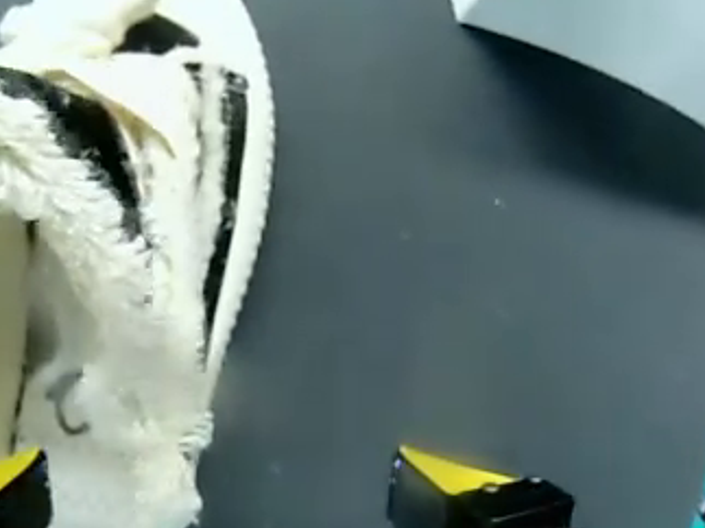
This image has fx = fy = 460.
Operator: how much further back is the spot at (568, 428) compared to the spot at (348, 282)
Answer in centimeters.
Robot: 3.4 centimetres.
Operator: At what distance from the camera does the spot at (511, 385) appear (centimeters)?
Robot: 20.3 centimetres.
Operator: how much further back is the spot at (385, 214) compared to the spot at (16, 387)
Answer in centimeters.
Robot: 6.5 centimetres.
Operator: what depth is the spot at (496, 241) at
Answer in centimeters.
Robot: 20.5 centimetres.
Operator: What's the camera's distance to the spot at (204, 492) (centimeters)?
Robot: 15.7 centimetres.
Operator: Between the spot at (496, 241) and the spot at (348, 282), what's the distance (centimeters)?
Robot: 7.5 centimetres.
